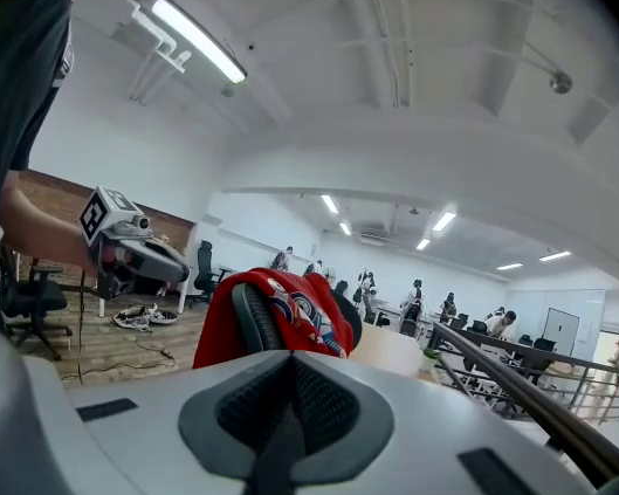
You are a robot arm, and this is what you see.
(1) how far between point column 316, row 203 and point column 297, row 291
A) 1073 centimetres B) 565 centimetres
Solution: B) 565 centimetres
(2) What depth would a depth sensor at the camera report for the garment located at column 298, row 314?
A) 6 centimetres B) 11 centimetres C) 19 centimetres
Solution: C) 19 centimetres
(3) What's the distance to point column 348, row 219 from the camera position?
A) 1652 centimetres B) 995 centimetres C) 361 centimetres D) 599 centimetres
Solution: D) 599 centimetres
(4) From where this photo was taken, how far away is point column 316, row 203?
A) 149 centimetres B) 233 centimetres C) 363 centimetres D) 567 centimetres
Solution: D) 567 centimetres
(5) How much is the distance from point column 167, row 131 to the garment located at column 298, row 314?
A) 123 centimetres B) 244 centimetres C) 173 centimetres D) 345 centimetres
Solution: D) 345 centimetres
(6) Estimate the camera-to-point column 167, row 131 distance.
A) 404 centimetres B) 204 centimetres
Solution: B) 204 centimetres
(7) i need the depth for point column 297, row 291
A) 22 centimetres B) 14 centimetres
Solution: A) 22 centimetres
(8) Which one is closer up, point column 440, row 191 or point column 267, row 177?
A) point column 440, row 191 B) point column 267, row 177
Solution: A) point column 440, row 191
